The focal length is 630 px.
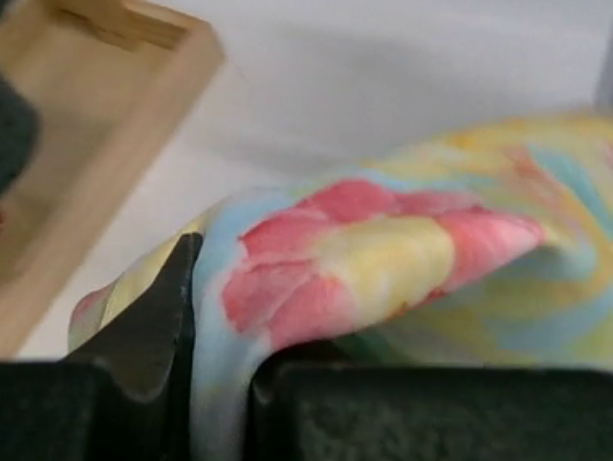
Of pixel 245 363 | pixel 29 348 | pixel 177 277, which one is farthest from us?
pixel 29 348

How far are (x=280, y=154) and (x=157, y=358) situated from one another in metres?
0.469

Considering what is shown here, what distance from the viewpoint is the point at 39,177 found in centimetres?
56.6

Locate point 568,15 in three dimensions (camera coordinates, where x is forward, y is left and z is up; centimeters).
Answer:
(55.8, -22.5, 18.6)

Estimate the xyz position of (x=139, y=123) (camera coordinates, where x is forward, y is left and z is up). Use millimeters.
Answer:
(519, 141, 90)

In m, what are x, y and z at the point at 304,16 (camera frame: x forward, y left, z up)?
(0.602, 0.002, 0.208)

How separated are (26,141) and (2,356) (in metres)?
0.234

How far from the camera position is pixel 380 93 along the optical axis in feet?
1.812

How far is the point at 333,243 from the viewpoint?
3.57 inches

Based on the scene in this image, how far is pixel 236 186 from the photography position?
53.4 centimetres

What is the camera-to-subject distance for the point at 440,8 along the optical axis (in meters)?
0.582

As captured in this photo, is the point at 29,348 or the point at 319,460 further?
the point at 29,348

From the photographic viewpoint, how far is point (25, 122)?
1.062 ft

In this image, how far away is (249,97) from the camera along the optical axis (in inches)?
22.50

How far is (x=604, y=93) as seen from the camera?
1.747 ft

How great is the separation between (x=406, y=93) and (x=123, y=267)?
11.14 inches

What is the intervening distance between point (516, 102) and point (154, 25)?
0.330 m

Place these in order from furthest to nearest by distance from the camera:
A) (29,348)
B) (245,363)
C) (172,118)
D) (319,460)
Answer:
(172,118), (29,348), (245,363), (319,460)

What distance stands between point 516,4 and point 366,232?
0.549 m

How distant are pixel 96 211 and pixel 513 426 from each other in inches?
20.31

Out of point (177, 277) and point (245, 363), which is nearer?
point (245, 363)

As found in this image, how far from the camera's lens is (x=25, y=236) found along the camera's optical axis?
21.27 inches
